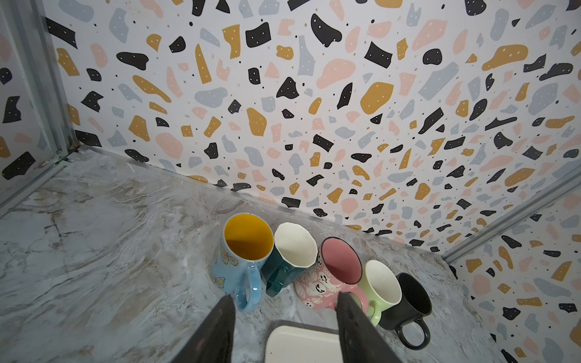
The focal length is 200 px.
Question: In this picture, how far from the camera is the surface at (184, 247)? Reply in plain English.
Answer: The depth of the surface at (184, 247) is 38.5 cm.

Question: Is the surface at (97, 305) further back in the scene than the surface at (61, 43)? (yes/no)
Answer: no

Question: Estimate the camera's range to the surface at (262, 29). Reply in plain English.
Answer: The z-distance from the camera to the surface at (262, 29) is 34.2 cm.

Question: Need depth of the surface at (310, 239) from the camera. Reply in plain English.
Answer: The picture puts the surface at (310, 239) at a depth of 37.8 cm.

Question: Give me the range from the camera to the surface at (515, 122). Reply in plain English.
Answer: The camera depth at the surface at (515, 122) is 46.8 cm.

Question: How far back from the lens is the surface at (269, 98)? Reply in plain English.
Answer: The z-distance from the camera to the surface at (269, 98) is 41.3 cm.

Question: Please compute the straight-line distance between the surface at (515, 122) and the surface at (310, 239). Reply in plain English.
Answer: In the real scene, the surface at (515, 122) and the surface at (310, 239) are separated by 54.2 cm, point to point.

